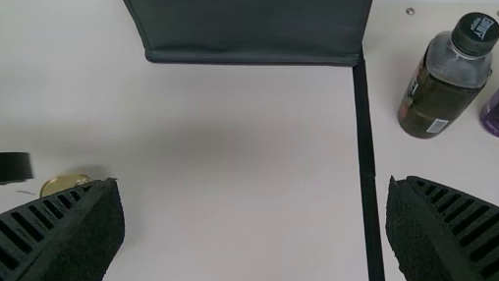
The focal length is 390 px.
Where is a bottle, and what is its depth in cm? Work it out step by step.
Position in the image: (453, 71)
Endpoints: (421, 61), (479, 90)
Span in pixels = √((479 − 421)² + (90 − 61)²) = 65 px
Actual span ≈ 6.5 cm
Distance from the camera = focal length × actual span / span in pixels = 390 × 6.5 / 65 = 39.0 cm
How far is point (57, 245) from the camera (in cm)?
8.2
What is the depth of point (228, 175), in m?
0.47
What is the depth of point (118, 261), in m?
0.43
